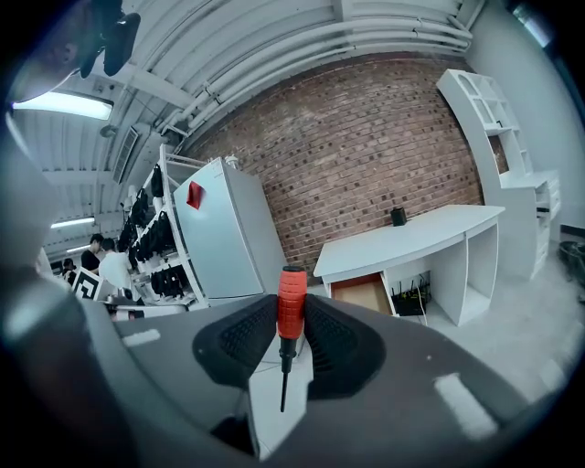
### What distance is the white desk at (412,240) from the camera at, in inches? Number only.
24

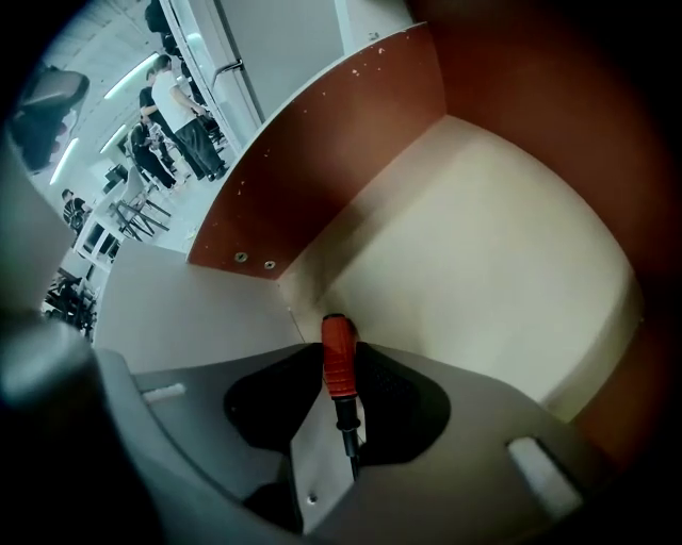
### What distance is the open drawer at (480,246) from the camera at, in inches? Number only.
4

